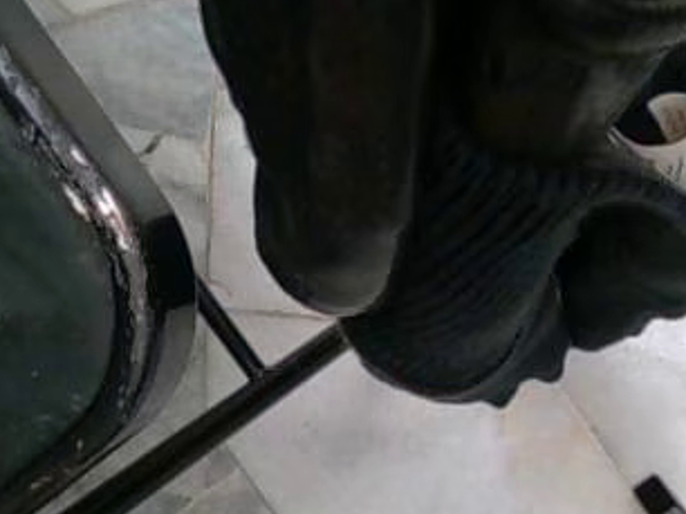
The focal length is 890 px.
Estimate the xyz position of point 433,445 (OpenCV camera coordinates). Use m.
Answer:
(0.070, 0.143, 0.667)

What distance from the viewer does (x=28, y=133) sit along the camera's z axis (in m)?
0.302

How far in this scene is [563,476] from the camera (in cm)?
64.5

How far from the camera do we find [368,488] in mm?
679

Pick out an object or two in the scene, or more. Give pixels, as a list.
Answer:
- dark knit cloth (615, 257)

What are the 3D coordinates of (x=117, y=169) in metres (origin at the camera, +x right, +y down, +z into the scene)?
(-0.076, -0.029, 0.313)

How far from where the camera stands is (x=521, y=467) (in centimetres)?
65.2

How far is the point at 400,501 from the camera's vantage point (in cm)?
67.3

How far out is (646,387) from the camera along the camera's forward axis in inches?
24.85

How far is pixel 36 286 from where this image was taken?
0.302m

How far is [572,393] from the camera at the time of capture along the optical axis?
64.4 cm

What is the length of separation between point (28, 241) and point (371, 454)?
0.426m
